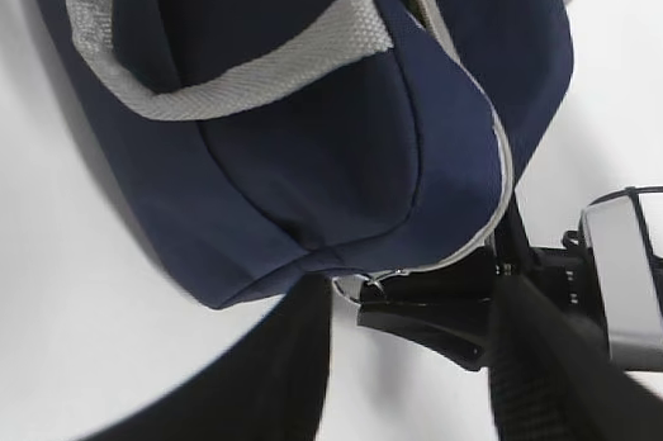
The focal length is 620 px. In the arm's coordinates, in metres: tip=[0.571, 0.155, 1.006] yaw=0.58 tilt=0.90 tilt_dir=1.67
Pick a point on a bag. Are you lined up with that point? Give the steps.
Bag: at (283, 56)
Where the gripper would land if it went straight down: (163, 399)
Offset right in the picture ≈ -0.011 m, after correcting for the viewing angle (in raw pixels, the point is right of the landing spot)
Offset up in the picture ≈ 0.098 m
Picture right, in the arm's axes = (cos(yaw), sin(yaw)) = (cos(0.58), sin(0.58)) = (0.836, 0.548)
Picture up, in the arm's axes = (-sin(yaw), cos(yaw)) = (-0.548, 0.836)
Move = offset right * picture right + offset up * picture up = -0.011 * (0.836, 0.548) + 0.098 * (-0.548, 0.836) = (-0.063, 0.076) m
Goal = tip + move = (0.571, 0.155) + (-0.063, 0.076) = (0.508, 0.231) m
Length of the move = sqrt((-0.063)^2 + 0.076^2) = 0.099 m
Lined up (within 0.02 m)? 0.099 >= 0.02, so no
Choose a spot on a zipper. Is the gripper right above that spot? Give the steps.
Zipper: at (429, 14)
Where the gripper would land if it went straight down: (163, 399)
Offset right in the picture ≈ 0.055 m
Offset up in the picture ≈ 0.149 m
Picture right, in the arm's axes = (cos(yaw), sin(yaw)) = (cos(0.58), sin(0.58)) = (0.836, 0.548)
Picture up, in the arm's axes = (-sin(yaw), cos(yaw)) = (-0.548, 0.836)
Move = offset right * picture right + offset up * picture up = 0.055 * (0.836, 0.548) + 0.149 * (-0.548, 0.836) = (-0.036, 0.155) m
Goal = tip + move = (0.571, 0.155) + (-0.036, 0.155) = (0.535, 0.310) m
Length of the move = sqrt((-0.036)^2 + 0.155^2) = 0.159 m
Lined up (within 0.02 m)? 0.159 >= 0.02, so no
